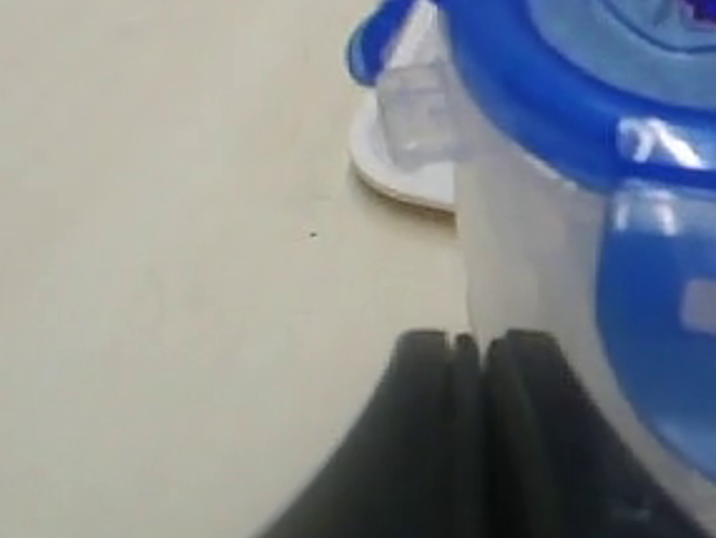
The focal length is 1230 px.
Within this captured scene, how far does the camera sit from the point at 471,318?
0.328 m

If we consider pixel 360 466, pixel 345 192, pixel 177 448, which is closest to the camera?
pixel 360 466

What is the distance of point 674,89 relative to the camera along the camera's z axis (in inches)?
4.58

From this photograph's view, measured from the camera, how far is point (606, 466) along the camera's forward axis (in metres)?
0.092

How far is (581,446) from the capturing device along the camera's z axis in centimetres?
9.5

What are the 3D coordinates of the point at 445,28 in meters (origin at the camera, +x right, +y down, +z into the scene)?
(0.009, -0.026, 0.133)

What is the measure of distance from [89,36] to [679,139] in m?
0.360

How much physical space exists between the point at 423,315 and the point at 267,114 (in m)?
0.104

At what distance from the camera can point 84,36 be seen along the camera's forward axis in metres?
0.442

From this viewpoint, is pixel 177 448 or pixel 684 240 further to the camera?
pixel 177 448

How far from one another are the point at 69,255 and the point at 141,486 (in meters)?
0.086

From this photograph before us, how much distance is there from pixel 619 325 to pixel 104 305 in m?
0.253

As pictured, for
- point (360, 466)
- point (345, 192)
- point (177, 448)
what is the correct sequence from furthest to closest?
1. point (345, 192)
2. point (177, 448)
3. point (360, 466)

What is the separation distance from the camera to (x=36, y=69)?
1.414ft

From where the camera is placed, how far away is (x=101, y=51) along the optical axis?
43.5 cm

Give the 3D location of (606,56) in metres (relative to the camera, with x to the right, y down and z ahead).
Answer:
(0.025, -0.021, 0.121)

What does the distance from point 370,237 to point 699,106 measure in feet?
0.809

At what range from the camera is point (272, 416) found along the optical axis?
0.317 m

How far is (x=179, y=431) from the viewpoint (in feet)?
1.040

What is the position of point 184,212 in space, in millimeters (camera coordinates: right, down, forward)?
(-51, -17, 374)

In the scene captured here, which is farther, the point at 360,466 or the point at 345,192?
the point at 345,192

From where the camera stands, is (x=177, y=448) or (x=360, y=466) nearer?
(x=360, y=466)

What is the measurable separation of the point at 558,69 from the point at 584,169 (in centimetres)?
1.1
